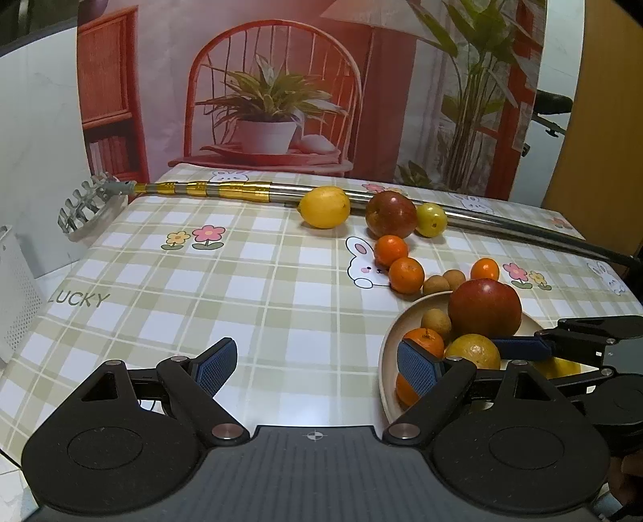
i need the depth for the small yellow-green fruit at pixel (431, 219)
Give it in cm. No need to be exact.
37cm

How far apart are the dark apple at pixel (390, 215) and the spot at pixel (450, 392) in real space, point to point? Give it in cm. No need to be exact.
29cm

Camera-wise, the telescopic metal pole at pixel (241, 188) or the plate at pixel (383, 361), which is closer?
The plate

How far does the telescopic metal pole at pixel (241, 188) sit from the small yellow-green fruit at pixel (431, 219)? Give it in cm. No need to be exact.
27cm

Can you tell how much farther the camera is from the lemon at pixel (325, 206) than from the spot at pixel (380, 508)? Give it in cm. No need to be exact.
31cm

What depth does the camera see the dark apple at pixel (390, 215) at? Give it in cm. No need to be exact.
34cm

What's the distance between the spot at pixel (106, 217) and the lemon at pixel (325, 206)? Give it in cm. No need to be exact.
40cm

